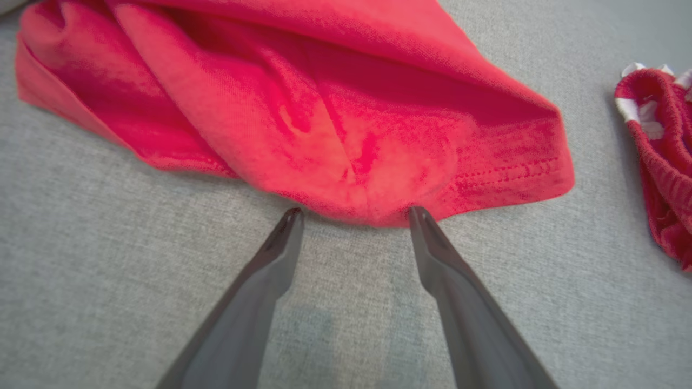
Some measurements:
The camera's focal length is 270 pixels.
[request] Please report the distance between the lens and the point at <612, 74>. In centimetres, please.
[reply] 19.6 cm or so.
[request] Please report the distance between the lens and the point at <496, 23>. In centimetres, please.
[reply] 18.3 cm or so.
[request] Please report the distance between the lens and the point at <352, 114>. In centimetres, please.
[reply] 11.0 cm or so.
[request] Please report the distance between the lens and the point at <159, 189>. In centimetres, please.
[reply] 10.4 cm or so.
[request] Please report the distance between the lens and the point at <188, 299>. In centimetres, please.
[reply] 9.7 cm or so.
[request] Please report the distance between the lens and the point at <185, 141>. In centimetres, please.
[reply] 10.4 cm or so.
